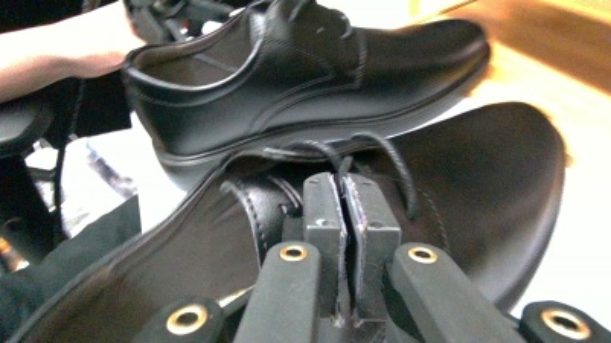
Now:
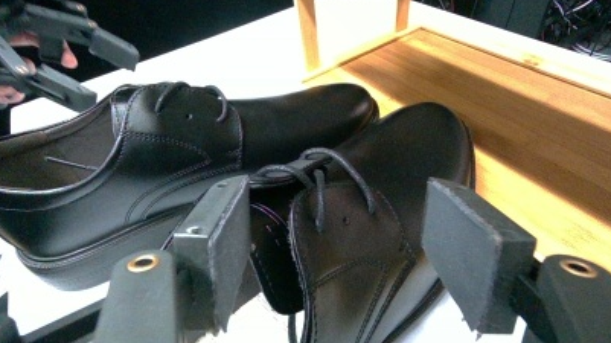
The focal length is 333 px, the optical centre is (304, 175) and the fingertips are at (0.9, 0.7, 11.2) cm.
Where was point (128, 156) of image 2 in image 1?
[264, 60]
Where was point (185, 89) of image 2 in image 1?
[314, 5]
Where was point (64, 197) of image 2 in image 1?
[204, 96]
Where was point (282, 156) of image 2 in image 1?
[397, 83]
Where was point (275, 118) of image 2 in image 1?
[393, 44]
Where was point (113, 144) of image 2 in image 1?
[252, 48]
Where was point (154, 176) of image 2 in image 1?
[282, 84]
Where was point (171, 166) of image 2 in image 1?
[298, 76]
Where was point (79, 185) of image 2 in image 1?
[219, 85]
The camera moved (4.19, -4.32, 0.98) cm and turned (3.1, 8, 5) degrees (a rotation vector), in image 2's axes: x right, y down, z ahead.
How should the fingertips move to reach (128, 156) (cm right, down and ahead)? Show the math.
Match in image 1: (264, 60)
Lens distortion: small
Corrected for the turn = (264, 60) rotated by (-3.1, -8, -5) degrees = (208, 83)
Parallax in x = 208 - 128 = 80 px
Pixels from centre = 208 - 304 = -96 px
Depth = (focal length * move right - pixels from centre * move ahead) / parallax = (333 * 4.19 - (-96) * 0.98) / 80 = (1395.27 - (-94.08)) / 80 = 1489.35 / 80 = 18.6 cm
Right of the camera = (x - centre x) * depth / focal length = (128 - 304) * 18.6 / 333 = -9.8 cm
Down from the camera = (y - centre y) * depth / focal length = (156 - 175) * 18.6 / 333 = -1.1 cm
From the fingertips = (right, down, depth) - fingertips = (-9.8, -1.1, 18.6) - (0.9, 0.7, 11.2) = (-10.7, -1.8, 7.4) cm
Would the fingertips close on that exact spot? no
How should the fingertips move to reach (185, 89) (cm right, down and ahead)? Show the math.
Match in image 1: (314, 5)
Lens distortion: small
Corrected for the turn = (314, 5) rotated by (-3.1, -8, -5) degrees = (254, 28)
Parallax in x = 254 - 185 = 69 px
Pixels from centre = 254 - 304 = -50 px
Depth = (focal length * move right - pixels from centre * move ahead) / parallax = (333 * 4.19 - (-50) * 0.98) / 69 = (1395.27 - (-49)) / 69 = 1444.27 / 69 = 20.9 cm
Right of the camera = (x - centre x) * depth / focal length = (185 - 304) * 20.9 / 333 = -7.5 cm
Down from the camera = (y - centre y) * depth / focal length = (89 - 175) * 20.9 / 333 = -5.4 cm
From the fingertips = (right, down, depth) - fingertips = (-7.5, -5.4, 20.9) - (0.9, 0.7, 11.2) = (-8.4, -6.1, 9.7) cm
Would the fingertips close on that exact spot? no
